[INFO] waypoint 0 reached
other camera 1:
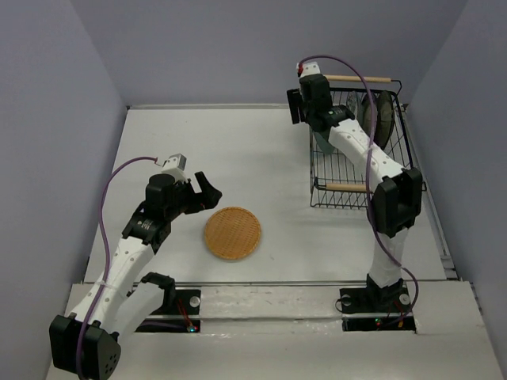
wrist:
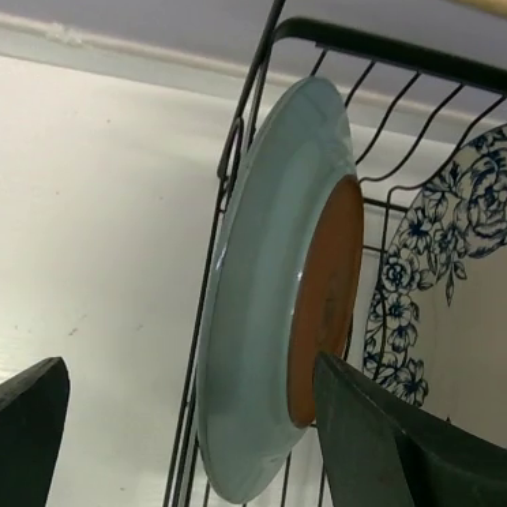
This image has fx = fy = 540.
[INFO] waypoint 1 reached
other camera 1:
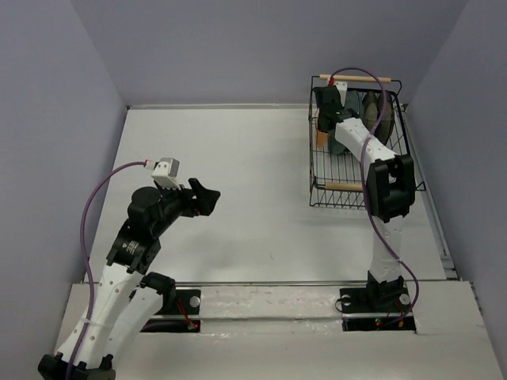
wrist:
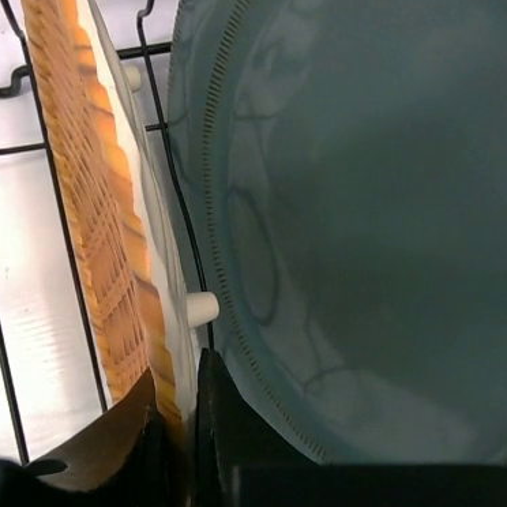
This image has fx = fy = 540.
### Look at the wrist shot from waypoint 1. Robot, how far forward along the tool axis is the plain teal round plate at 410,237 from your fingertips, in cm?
1.8

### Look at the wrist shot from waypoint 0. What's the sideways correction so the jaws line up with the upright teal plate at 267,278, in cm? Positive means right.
+2.9

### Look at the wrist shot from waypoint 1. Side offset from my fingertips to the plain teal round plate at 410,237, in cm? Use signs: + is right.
+5.7

